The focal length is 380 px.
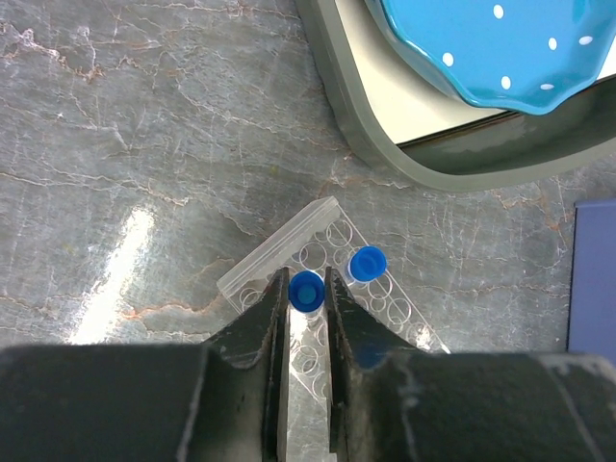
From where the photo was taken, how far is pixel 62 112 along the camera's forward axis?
191mm

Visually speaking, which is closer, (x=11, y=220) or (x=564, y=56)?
(x=11, y=220)

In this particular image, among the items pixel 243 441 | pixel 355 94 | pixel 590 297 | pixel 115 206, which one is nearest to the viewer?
pixel 243 441

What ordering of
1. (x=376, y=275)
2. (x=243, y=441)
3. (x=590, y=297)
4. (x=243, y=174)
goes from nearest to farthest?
1. (x=243, y=441)
2. (x=376, y=275)
3. (x=243, y=174)
4. (x=590, y=297)

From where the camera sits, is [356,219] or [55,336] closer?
[55,336]

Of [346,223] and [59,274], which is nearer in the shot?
[59,274]

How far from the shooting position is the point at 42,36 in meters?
0.189

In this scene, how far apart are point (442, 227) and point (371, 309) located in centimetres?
7.6

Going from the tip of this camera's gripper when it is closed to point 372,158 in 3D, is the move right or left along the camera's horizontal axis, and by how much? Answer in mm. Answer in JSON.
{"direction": "right", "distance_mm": 35}

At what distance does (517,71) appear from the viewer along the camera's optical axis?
0.221 meters

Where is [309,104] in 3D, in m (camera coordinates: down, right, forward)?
(-0.079, -0.002, 0.232)

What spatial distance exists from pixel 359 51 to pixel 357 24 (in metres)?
0.014

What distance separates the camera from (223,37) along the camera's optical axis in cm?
21.6

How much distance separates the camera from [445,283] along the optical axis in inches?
10.21

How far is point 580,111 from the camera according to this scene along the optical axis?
283 mm

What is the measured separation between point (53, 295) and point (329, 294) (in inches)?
6.09

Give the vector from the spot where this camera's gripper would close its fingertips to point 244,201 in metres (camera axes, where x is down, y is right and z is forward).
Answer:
(-0.037, -0.038, 0.070)

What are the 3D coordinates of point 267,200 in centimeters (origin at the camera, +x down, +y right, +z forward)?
(-1.9, -2.7, 22.3)

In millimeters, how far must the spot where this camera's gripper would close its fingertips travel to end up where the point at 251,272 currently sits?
77

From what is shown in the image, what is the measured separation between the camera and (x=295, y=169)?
228mm

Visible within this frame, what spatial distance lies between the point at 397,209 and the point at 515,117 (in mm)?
116

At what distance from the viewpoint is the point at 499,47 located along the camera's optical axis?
0.215 m

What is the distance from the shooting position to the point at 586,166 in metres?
0.303

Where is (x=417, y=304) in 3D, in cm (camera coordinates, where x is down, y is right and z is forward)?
(4.8, 7.0, 25.3)

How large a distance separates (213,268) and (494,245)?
197 mm

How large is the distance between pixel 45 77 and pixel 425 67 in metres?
0.193

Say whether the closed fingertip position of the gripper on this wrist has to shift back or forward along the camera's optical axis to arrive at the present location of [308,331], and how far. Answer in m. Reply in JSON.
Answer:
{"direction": "forward", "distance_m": 0.080}
